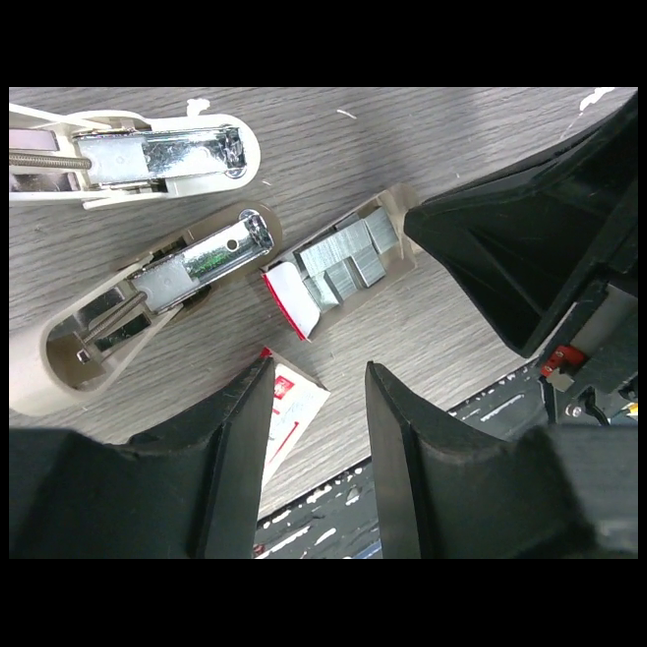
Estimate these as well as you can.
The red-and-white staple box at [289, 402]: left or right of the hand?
left

